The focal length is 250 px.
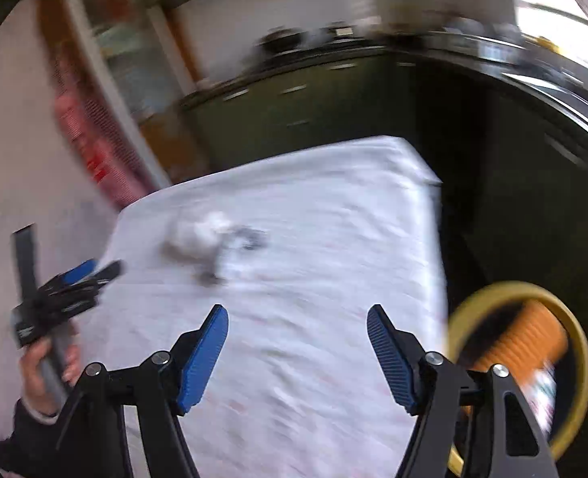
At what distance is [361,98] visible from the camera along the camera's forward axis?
1266 millimetres

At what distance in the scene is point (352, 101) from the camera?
1286 mm

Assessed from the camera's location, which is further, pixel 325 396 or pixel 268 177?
pixel 268 177

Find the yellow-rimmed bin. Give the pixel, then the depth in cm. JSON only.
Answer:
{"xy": [501, 291], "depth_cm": 20.6}

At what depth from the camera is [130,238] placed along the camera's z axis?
0.444 m

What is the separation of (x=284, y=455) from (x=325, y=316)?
0.133 meters

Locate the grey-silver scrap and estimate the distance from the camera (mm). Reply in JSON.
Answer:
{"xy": [243, 241], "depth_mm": 278}

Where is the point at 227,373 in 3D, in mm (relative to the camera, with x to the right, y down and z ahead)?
(-63, 126, 205)

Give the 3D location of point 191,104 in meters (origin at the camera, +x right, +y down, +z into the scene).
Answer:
(-0.641, -0.844, 1.285)

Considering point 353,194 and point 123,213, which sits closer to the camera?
point 353,194

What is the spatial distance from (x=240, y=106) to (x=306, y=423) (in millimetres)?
1541

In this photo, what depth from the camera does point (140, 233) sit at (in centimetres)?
44.1

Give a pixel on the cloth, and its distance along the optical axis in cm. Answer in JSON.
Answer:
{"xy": [320, 366], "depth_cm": 18.8}

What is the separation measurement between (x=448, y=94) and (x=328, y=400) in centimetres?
104.5

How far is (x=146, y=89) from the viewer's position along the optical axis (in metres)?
0.960

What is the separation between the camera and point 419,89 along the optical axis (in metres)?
0.925

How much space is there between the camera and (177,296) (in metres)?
0.292

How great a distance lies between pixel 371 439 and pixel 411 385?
12.6cm

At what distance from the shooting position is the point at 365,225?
28.1 centimetres

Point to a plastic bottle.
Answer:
(543, 386)

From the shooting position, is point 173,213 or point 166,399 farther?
point 173,213
